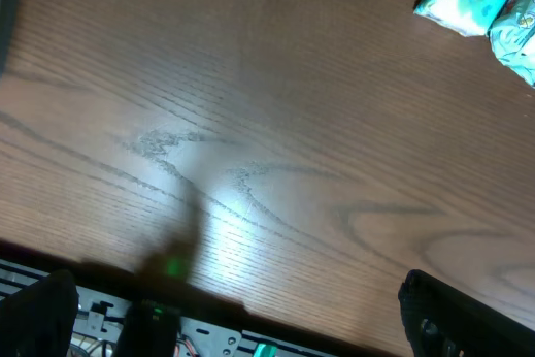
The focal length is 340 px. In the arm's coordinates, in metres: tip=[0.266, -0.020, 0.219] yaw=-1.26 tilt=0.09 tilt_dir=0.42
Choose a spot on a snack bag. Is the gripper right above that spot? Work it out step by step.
Snack bag: at (463, 6)
Going straight down, the gripper lands at: (237, 118)
Gap right in the image: about 0.163 m
Gap up in the image: about 0.094 m
Image right, in the arm's axes = (cos(yaw), sin(yaw)) = (cos(-1.26), sin(-1.26)) = (0.306, -0.952)
Image up, in the arm's axes = (-sin(yaw), cos(yaw)) = (0.952, 0.306)
Move = gap right * image right + gap up * image up = 0.163 * (0.306, -0.952) + 0.094 * (0.952, 0.306) = (0.139, -0.126) m
Goal = tip + move = (0.266, -0.020) + (0.139, -0.126) = (0.405, -0.146) m
Distance to move = sqrt(0.139^2 + (-0.126)^2) = 0.188 m
Lined up (within 0.02 m)? 0.188 >= 0.02, so no
